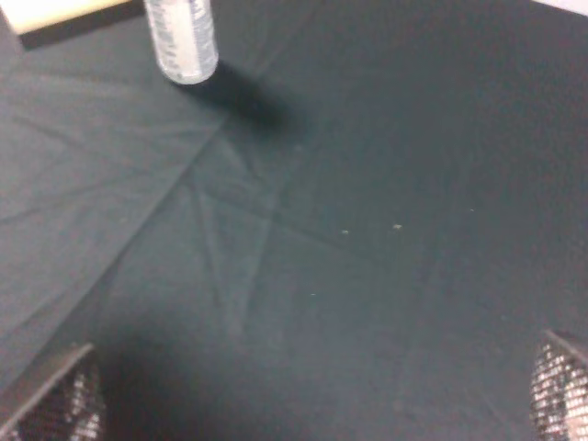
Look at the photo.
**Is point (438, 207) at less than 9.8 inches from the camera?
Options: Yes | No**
No

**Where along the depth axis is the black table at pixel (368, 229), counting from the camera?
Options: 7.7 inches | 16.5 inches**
16.5 inches

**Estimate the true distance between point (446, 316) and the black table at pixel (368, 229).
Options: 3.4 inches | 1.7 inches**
3.4 inches

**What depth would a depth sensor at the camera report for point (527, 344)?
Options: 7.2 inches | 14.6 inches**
14.6 inches

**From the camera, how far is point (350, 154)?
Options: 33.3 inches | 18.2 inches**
18.2 inches

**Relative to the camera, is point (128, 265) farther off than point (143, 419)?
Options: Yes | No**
Yes

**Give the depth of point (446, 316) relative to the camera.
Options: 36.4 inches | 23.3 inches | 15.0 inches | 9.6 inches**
15.0 inches

